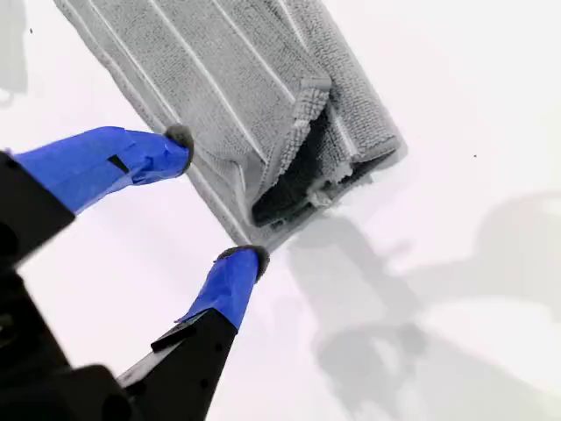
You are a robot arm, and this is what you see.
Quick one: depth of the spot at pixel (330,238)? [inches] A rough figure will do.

8

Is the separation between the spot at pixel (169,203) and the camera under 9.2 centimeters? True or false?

False

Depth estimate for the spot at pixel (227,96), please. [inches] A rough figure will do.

7

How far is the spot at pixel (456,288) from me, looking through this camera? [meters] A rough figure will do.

0.17

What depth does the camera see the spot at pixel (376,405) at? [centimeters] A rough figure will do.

20

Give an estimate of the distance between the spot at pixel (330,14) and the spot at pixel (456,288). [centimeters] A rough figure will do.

13

